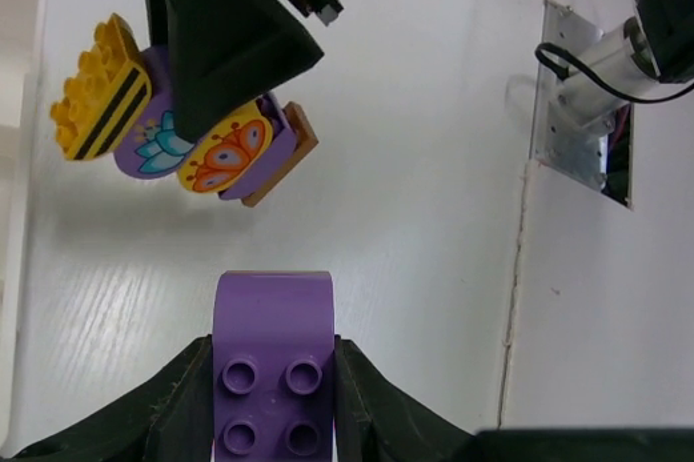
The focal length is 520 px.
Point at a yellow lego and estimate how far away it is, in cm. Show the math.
Pixel: (108, 93)
Edge pixels: (68, 159), (135, 42)
Size in the image = √((135 − 68)² + (159 − 42)²) = 135 px
True size ≈ 6.2 cm
Depth = focal length × true size ÷ size in the image = 520 × 6.2 ÷ 135 = 23.9 cm
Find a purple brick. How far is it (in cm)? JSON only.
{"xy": [273, 318], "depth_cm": 13.7}
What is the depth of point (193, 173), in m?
0.283
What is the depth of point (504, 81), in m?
0.500
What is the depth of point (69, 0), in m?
0.361
